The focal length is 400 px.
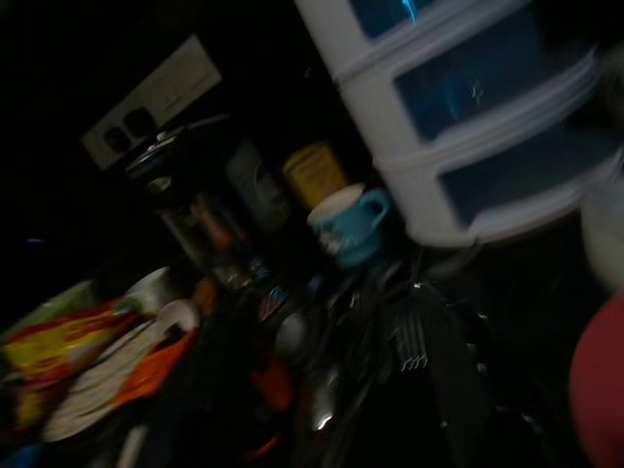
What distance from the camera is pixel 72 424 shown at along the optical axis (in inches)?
18.05

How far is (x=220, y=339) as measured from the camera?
0.282 ft

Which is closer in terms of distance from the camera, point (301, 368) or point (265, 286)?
point (301, 368)

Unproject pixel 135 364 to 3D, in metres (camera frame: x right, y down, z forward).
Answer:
(-0.235, 0.170, 0.516)

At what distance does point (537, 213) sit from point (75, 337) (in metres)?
0.67

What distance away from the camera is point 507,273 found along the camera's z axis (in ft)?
1.10

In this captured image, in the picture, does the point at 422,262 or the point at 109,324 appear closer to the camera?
the point at 422,262

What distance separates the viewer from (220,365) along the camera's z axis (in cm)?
8.0

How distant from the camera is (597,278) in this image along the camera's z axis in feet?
0.89

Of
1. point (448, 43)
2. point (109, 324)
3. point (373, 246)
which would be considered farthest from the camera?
point (109, 324)

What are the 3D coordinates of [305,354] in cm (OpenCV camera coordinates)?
(-1.0, 11.2, 36.9)

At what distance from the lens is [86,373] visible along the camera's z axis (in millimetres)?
574

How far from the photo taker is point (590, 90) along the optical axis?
351 mm

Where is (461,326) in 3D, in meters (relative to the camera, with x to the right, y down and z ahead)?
(0.037, 0.024, 0.101)

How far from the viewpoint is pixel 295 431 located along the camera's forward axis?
30.0 cm

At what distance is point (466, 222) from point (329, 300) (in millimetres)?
166

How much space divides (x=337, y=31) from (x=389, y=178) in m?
0.16

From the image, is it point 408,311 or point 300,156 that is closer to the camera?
point 408,311

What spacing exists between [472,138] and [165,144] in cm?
37.7

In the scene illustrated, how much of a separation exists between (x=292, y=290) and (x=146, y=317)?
0.32 m

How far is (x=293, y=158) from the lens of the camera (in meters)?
0.60

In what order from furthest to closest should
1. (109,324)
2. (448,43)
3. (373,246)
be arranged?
(109,324)
(373,246)
(448,43)

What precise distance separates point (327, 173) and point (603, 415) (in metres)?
0.47
